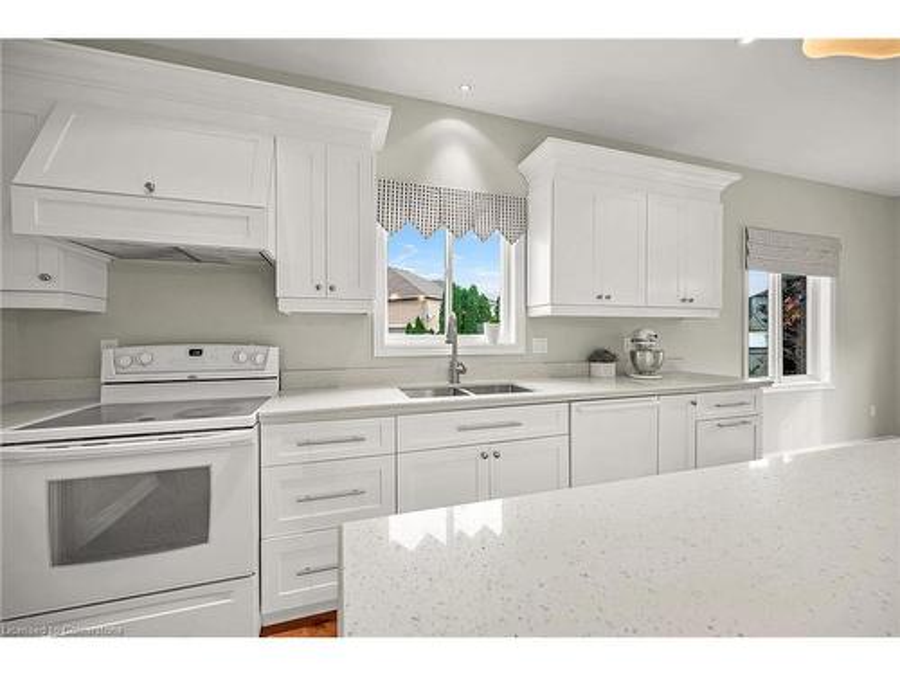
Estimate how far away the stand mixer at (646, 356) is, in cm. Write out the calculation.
Edges: (643, 328), (643, 378)
Physical size ≈ 33.1 cm
Apparent size = 378 − 328 = 50 px
Focal length ≈ 420 px
Distance = focal length × physical size / apparent size = 420 × 33.1 / 50 = 278.0 cm
